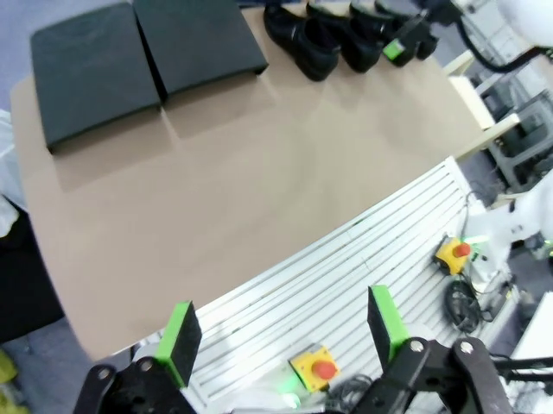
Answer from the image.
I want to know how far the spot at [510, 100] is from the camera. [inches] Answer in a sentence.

From where the picture was taken, the spot at [510, 100] is about 77.4 in away.

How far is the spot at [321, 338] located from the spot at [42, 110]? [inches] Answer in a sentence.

Going straight from the spot at [321, 338] to the spot at [42, 110] covers 28.1 in.

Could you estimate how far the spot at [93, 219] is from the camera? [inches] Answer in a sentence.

The camera sees the spot at [93, 219] at a depth of 18.0 in.

